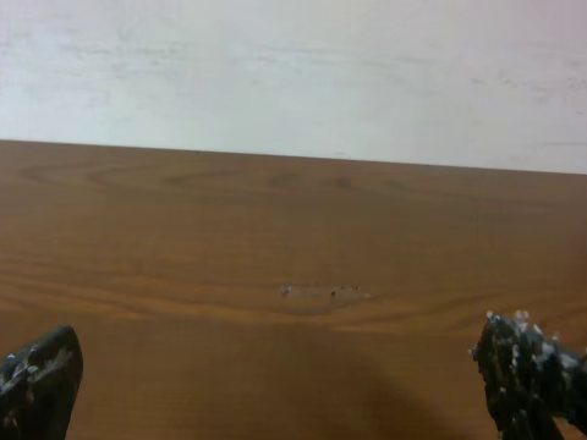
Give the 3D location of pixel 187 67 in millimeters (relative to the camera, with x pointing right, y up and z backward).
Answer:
(-148, 213, -545)

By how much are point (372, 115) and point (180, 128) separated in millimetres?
286

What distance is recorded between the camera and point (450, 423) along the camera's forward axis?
267 mm

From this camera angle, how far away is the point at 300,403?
0.27 meters

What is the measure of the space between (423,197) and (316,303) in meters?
0.26

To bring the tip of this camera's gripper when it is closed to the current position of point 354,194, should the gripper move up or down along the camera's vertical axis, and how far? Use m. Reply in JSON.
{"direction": "up", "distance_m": 0.067}

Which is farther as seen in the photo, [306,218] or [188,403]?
[306,218]

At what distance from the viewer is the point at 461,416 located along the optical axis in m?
0.27

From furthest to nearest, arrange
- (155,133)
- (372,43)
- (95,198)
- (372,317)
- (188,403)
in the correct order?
1. (155,133)
2. (372,43)
3. (95,198)
4. (372,317)
5. (188,403)

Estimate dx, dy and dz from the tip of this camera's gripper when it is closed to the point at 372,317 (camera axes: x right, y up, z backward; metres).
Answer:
(0.073, -0.048, -0.247)

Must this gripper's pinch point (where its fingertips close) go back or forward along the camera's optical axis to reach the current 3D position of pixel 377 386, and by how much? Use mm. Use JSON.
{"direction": "forward", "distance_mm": 190}

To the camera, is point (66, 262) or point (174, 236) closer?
point (66, 262)

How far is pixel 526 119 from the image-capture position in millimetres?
598

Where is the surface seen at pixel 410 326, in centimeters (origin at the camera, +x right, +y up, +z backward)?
(9.7, -8.9, -33.7)

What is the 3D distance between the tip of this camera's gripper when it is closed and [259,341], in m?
0.22

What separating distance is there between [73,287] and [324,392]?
23.0 cm

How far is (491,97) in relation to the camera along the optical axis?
58.1 cm

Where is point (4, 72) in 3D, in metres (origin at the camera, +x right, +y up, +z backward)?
(-0.415, 0.212, -0.538)

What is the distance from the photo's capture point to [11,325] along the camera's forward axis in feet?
0.97

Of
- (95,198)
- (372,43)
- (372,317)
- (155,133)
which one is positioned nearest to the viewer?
(372,317)

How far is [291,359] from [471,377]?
0.436 feet

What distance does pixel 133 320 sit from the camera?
0.31m

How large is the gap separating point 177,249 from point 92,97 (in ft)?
1.05

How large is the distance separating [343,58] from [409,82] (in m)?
0.10

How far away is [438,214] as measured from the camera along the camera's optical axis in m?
0.50

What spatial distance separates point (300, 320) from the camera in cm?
33.1
